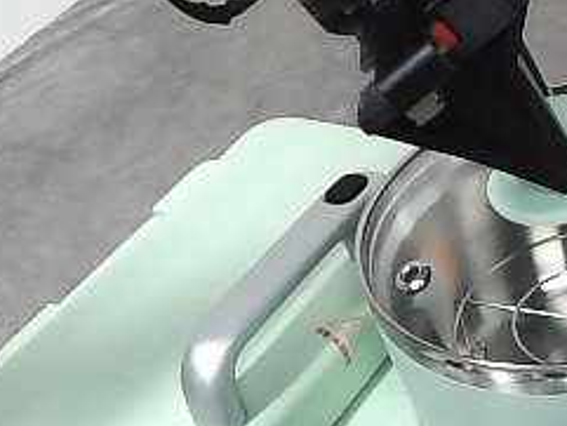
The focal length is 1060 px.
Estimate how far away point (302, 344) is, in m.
0.453
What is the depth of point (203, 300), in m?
0.504
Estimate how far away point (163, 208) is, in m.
0.575
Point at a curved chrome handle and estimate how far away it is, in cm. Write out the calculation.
Pixel: (210, 368)
Opposite edges: (196, 419), (320, 197)
Size in the image = √((320 − 196)² + (419 − 197)²) = 254 px
Real size ≈ 11.1 cm
Depth = focal length × real size / size in the image = 1060 × 11.1 / 254 = 46.3 cm
